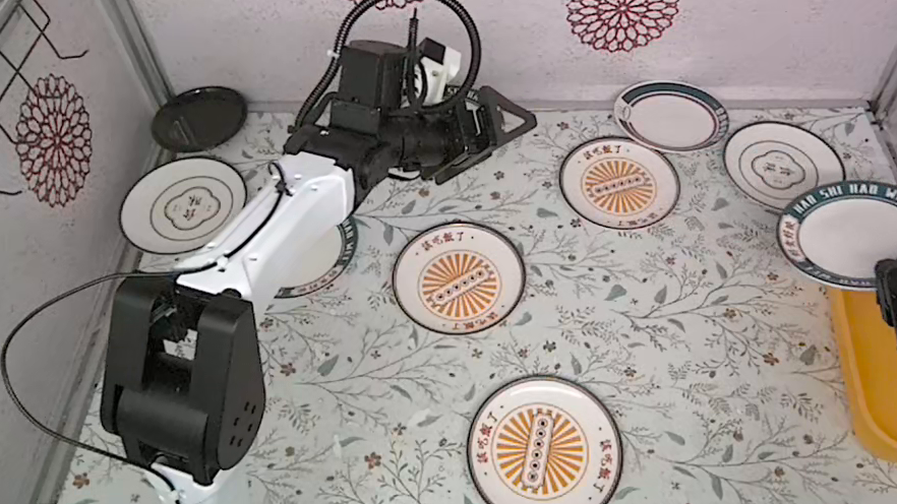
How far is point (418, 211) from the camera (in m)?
1.11
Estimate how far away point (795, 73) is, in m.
1.26
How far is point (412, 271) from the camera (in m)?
1.04
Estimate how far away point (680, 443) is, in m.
0.89
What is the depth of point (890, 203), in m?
0.91
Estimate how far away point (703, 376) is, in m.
0.95
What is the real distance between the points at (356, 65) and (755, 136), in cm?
72.5
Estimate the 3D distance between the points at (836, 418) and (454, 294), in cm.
49.6
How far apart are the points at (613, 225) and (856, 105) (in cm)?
50.9
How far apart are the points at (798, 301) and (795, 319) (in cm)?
2.8
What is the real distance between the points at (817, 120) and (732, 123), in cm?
14.0
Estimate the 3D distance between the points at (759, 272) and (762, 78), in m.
0.39
